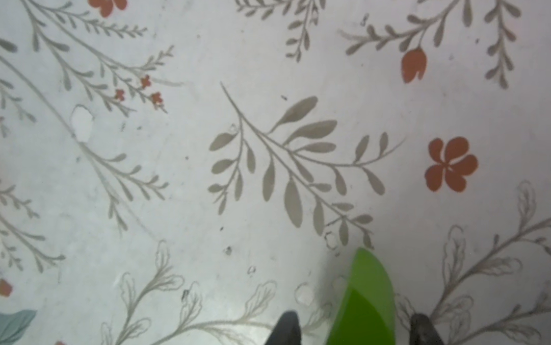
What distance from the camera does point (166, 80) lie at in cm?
12.7

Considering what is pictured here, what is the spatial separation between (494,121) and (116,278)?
5.33 inches

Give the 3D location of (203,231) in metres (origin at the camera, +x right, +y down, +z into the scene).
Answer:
(-0.022, 0.018, 0.125)

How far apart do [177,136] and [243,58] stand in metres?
0.03

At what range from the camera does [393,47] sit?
10.2cm

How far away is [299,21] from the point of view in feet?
0.36

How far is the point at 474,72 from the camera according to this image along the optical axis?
3.70 inches

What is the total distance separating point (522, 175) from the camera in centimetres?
9.1

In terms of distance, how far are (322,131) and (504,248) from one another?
0.07m

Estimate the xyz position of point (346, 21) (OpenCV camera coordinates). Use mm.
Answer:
(23, -46, 106)

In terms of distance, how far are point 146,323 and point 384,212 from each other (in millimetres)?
88

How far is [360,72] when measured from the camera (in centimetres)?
10.6

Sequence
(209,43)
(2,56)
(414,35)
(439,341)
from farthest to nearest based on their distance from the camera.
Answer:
(2,56)
(209,43)
(414,35)
(439,341)

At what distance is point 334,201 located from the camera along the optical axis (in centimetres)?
11.1

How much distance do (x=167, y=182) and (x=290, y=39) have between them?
62mm

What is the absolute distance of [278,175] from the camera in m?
0.12

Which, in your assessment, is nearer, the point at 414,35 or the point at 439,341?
the point at 439,341

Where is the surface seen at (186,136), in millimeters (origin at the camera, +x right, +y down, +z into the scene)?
(-28, -12, 126)

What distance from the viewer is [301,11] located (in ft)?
0.36

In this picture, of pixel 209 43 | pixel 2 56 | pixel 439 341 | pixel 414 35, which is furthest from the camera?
pixel 2 56

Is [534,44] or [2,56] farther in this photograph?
[2,56]

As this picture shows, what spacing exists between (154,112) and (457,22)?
0.10 m

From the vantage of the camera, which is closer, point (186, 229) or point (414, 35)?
point (414, 35)
